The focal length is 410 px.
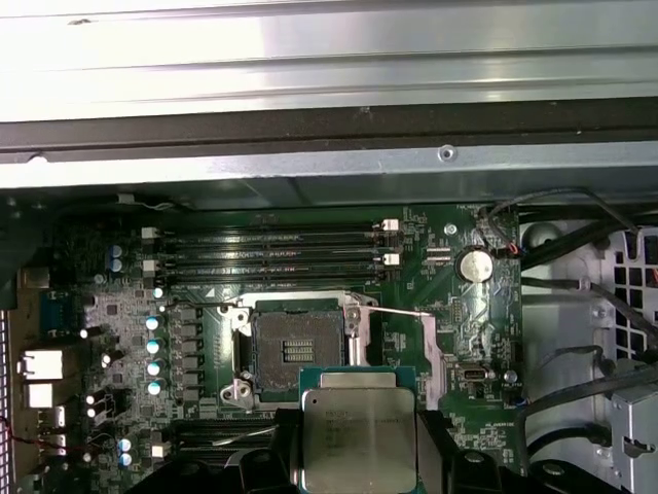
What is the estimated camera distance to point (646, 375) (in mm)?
183

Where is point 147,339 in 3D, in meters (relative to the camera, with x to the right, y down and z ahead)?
(-0.117, 0.056, 0.264)

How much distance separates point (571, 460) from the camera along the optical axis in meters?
0.27

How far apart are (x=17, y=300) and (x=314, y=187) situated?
7.49 inches

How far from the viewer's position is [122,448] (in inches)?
10.30

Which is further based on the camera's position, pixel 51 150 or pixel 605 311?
pixel 605 311

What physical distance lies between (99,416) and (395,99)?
289mm

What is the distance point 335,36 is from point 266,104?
0.221ft

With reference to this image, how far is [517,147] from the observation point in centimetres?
11.0

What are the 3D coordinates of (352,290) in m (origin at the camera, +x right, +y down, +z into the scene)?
(0.016, 0.024, 0.260)

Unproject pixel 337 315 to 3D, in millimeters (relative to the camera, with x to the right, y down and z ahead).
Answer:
(6, 39, 257)

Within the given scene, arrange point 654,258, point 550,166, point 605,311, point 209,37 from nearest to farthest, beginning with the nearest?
1. point 550,166
2. point 654,258
3. point 605,311
4. point 209,37

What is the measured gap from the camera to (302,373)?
0.15 metres

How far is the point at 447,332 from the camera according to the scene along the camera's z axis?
25.9cm

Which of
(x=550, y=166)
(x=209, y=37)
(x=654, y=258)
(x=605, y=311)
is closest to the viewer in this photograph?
(x=550, y=166)

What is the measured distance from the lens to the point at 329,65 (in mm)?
284

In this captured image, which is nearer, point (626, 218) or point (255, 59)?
point (626, 218)

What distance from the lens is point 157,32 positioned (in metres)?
0.29

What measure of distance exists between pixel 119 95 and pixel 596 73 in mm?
335

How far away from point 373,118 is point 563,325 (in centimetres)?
23.3

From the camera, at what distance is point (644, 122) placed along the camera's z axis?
10.6 centimetres

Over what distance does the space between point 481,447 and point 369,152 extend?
0.23 m

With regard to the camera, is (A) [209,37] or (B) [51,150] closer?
(B) [51,150]
